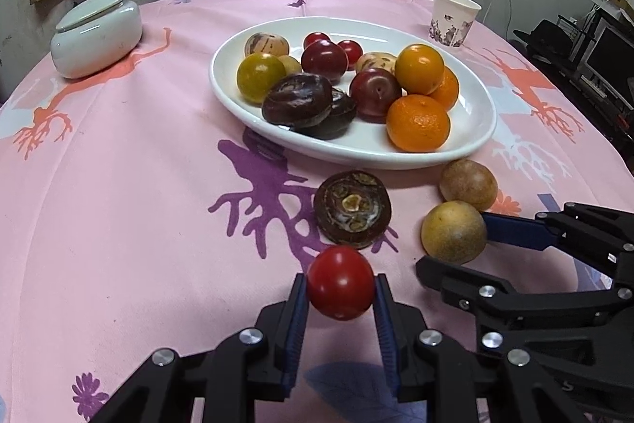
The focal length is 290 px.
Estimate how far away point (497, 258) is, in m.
0.173
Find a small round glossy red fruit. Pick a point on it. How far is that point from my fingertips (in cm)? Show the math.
Where the fingertips would meet: pixel (338, 283), depth ≈ 13.1 cm
Small round glossy red fruit: pixel (340, 277), depth ≈ 10.7 cm
Forward = object depth - fingertip depth = 10.7 - 13.1 = -2.4 cm
Right of the fingertips ≈ 0.1 cm
Down from the fingertips ≈ -0.9 cm
Distance = √(forward² + right² + down²) = √((-2.4)² + 0.1² + (-0.9)²) = 2.6 cm
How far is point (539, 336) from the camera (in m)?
0.072
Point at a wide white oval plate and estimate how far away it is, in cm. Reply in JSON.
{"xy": [372, 139], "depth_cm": 21.2}
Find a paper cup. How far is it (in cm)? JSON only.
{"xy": [454, 13], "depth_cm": 31.8}
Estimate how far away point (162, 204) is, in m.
0.156
